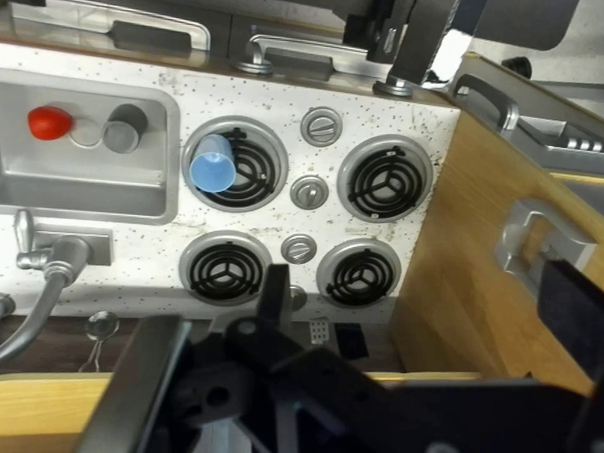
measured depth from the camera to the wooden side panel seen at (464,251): 54.3 cm.
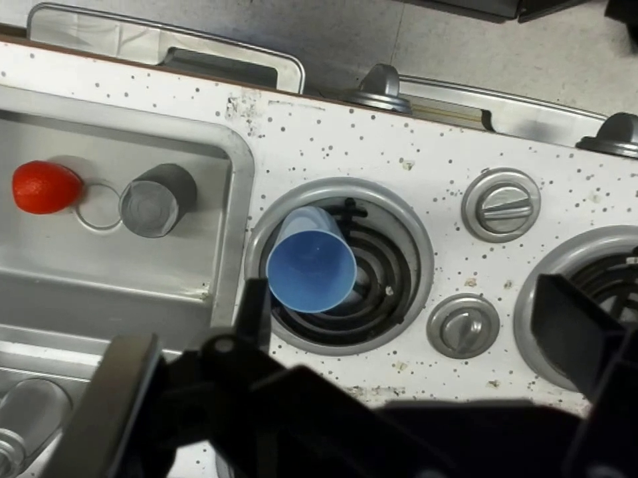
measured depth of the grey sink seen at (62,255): 41.4 cm.
